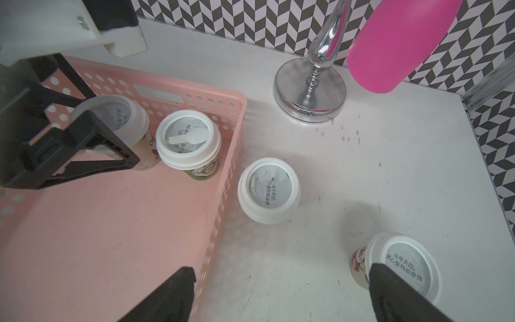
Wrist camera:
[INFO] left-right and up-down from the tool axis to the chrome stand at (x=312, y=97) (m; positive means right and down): (0.077, -0.045)
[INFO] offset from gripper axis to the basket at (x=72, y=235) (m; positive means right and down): (-0.247, 0.080)
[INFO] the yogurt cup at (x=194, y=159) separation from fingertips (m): 0.154
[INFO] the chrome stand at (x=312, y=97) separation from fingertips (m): 0.318
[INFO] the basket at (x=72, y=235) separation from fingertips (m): 0.278
